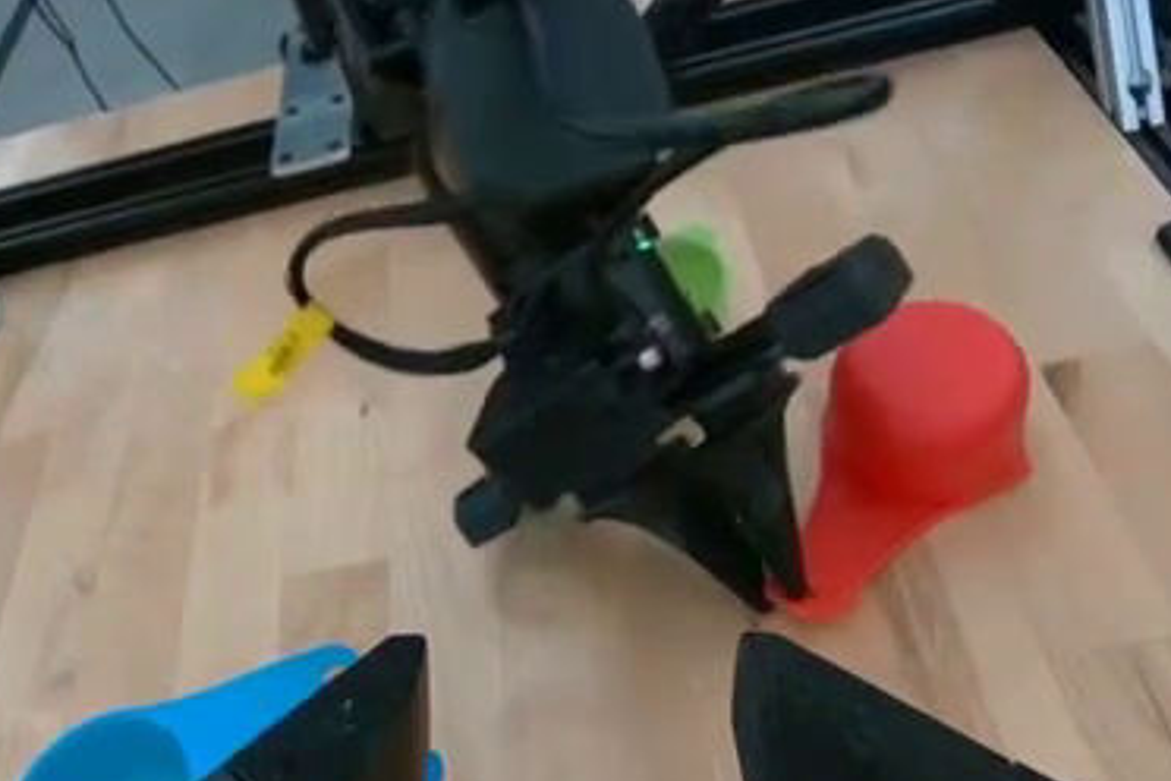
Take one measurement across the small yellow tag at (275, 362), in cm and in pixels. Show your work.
True size: about 6.3 cm
Opposite edges: (243, 395), (326, 312)
Apparent size = sqrt((326 - 243)^2 + (395 - 312)^2) = 117 px
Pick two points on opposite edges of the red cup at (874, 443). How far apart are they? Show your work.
True size: about 6.5 cm
Opposite edges: (831, 385), (933, 521)
Apparent size = sqrt((933 - 831)^2 + (521 - 385)^2) = 170 px
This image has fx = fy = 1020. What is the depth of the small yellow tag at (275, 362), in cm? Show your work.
Distance from the camera = focal length * true size / apparent size = 1020 * 6.3 / 117 = 54.9 cm
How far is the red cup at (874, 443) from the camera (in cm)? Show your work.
Distance from the camera = focal length * true size / apparent size = 1020 * 6.5 / 170 = 39.0 cm
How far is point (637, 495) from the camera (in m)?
0.361
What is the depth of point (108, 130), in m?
0.729
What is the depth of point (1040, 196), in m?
0.488
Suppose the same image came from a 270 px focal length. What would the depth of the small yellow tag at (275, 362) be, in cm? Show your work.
Distance from the camera = focal length * true size / apparent size = 270 * 6.3 / 117 = 14.5 cm
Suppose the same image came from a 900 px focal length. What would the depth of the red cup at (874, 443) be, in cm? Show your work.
Distance from the camera = focal length * true size / apparent size = 900 * 6.5 / 170 = 34.4 cm
